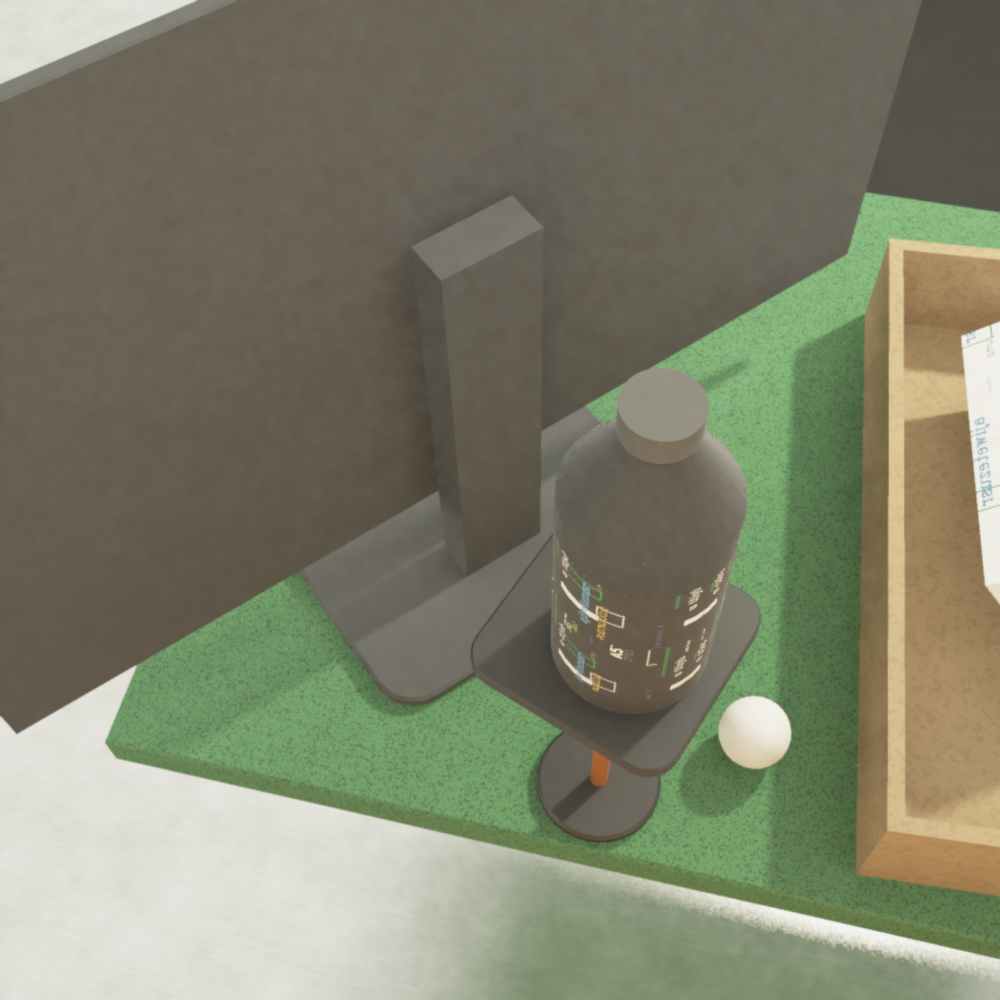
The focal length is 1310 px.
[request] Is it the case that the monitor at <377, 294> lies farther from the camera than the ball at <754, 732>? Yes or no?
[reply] No
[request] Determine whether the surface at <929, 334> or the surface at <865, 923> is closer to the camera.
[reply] The surface at <865, 923>
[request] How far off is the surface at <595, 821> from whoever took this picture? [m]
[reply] Approx. 0.724 m
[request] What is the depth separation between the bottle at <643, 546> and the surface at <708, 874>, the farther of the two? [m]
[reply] Approx. 0.262 m
